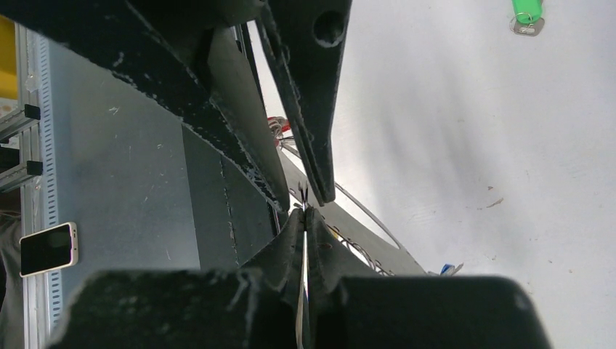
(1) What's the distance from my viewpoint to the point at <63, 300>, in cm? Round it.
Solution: 59 cm
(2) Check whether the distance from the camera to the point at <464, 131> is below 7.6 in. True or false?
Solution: False
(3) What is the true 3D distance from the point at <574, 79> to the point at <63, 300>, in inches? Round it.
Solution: 33 in
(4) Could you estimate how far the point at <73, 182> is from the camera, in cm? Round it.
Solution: 61 cm
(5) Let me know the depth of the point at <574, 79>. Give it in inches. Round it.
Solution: 12 in
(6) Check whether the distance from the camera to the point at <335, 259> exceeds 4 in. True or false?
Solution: False
